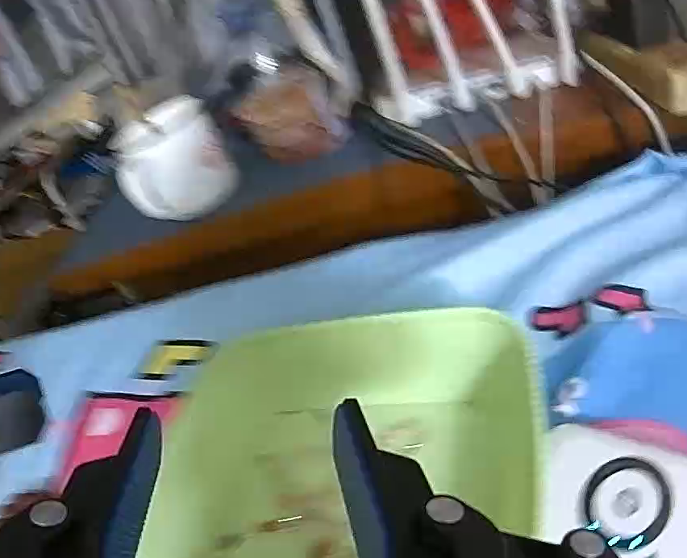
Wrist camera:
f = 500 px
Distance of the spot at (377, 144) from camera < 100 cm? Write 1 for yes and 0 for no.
1
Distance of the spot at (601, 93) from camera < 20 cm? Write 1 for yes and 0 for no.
0
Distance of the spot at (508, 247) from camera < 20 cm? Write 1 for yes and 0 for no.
0
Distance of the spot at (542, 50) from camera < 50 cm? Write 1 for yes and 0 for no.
1
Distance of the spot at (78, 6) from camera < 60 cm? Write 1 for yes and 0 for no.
0
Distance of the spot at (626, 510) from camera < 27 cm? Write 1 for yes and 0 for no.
1
